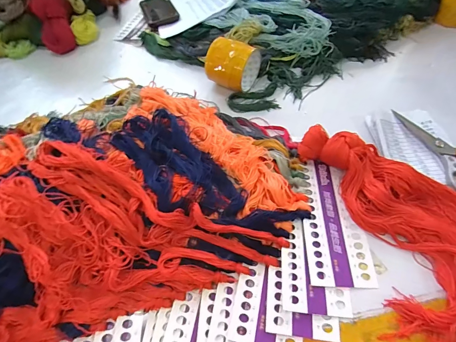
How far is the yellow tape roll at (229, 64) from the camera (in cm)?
53.8
